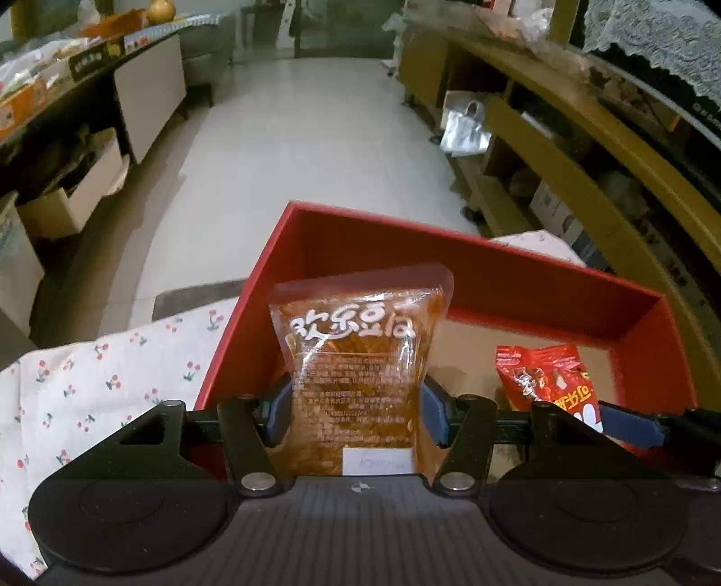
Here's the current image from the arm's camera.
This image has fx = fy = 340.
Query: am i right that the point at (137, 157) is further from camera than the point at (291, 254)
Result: yes
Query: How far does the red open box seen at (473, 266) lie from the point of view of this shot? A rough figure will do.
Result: approximately 20 centimetres
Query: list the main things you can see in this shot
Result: A black gripper, an open box, a brown packet, a small shiny snack packet, a printed cloth, and cluttered furniture along both sides of a tiled floor.
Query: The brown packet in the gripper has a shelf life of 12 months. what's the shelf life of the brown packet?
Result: Its shelf life is 12 months.
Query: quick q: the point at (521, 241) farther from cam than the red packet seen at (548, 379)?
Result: yes
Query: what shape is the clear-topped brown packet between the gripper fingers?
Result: It's roughly rectangular, like a flat upright pouch.
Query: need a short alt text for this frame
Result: A black gripper reaches over an open box holding two packets, with a cluttered room behind.
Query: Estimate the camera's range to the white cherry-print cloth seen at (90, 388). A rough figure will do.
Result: approximately 17 centimetres
